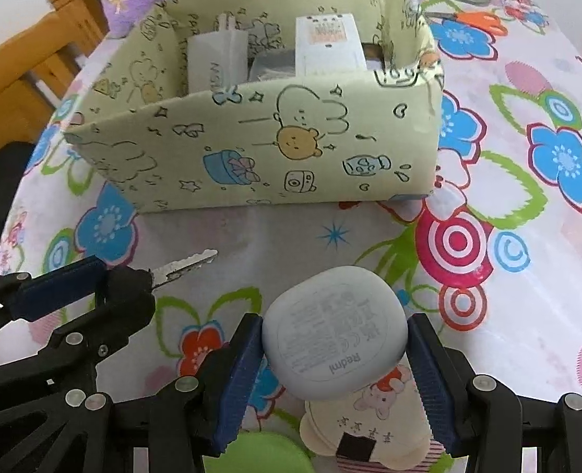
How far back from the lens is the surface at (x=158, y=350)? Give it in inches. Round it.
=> 7 in
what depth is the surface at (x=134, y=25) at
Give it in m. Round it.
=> 0.38 m
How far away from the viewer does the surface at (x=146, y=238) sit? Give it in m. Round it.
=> 0.22 m
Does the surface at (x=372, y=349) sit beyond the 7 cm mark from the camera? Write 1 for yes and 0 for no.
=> 1
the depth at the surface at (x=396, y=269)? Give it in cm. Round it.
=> 18 cm
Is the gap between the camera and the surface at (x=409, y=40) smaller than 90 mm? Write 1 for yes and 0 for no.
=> 0
